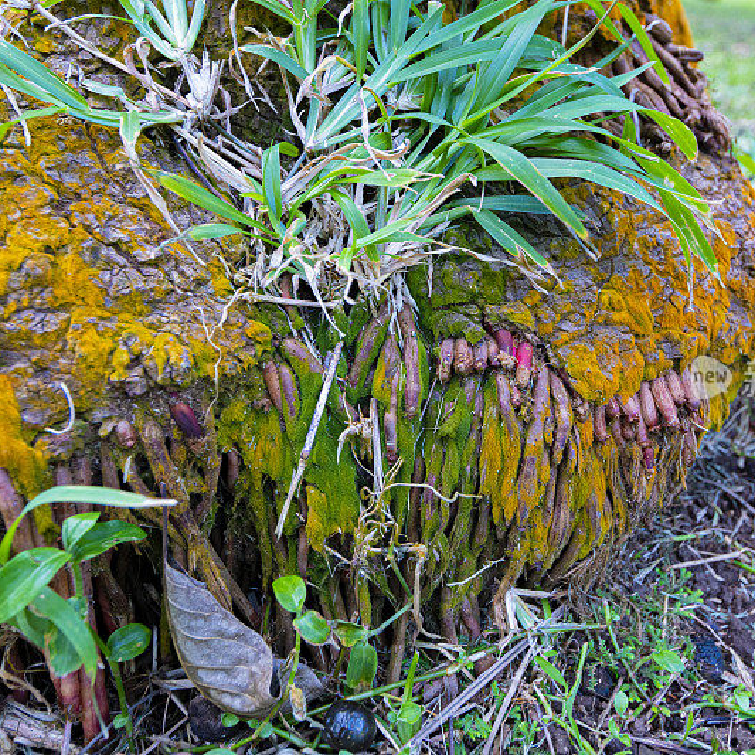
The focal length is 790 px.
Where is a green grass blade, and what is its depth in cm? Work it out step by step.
Position in the image: (531, 182)
Endpoints: (470, 138), (588, 234)
Apparent size = √((588 - 470)² + (234 - 138)²) = 152 px
Real size ≈ 9.9 cm
Depth = focal length × real size / apparent size = 790 × 9.9 / 152 = 51.5 cm
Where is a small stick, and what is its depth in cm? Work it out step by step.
Position in the image: (309, 436)
Endpoints: (278, 537), (342, 342)
Apparent size = √((342 - 278)² + (537 - 342)²) = 205 px
Real size ≈ 14.3 cm
Depth = focal length × real size / apparent size = 790 × 14.3 / 205 = 55.1 cm
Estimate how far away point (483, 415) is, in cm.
55.9
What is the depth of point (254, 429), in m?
0.52
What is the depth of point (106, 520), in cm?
48.3
